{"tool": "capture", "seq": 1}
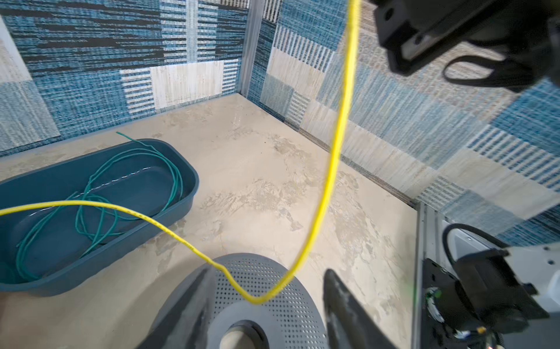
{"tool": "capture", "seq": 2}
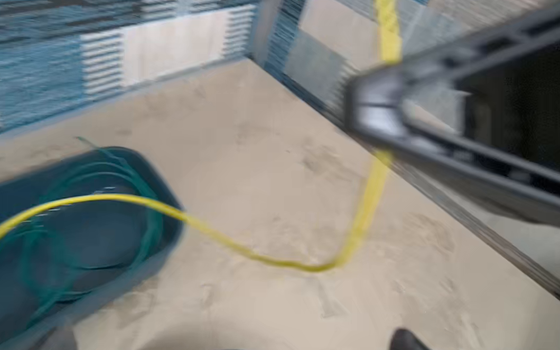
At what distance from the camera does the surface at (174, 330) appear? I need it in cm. 39.0
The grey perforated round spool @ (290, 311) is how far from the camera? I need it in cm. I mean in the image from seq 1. 24.2
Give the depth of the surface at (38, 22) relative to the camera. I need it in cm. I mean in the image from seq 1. 32.4
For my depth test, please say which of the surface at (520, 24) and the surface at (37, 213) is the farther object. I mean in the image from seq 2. surface at (37, 213)
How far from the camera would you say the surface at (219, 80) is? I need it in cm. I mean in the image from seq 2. 72.3
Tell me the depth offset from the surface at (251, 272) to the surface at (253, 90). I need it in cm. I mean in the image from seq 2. 27.2
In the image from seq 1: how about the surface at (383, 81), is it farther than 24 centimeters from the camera Yes
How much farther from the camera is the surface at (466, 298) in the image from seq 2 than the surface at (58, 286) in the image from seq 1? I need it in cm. 33.6
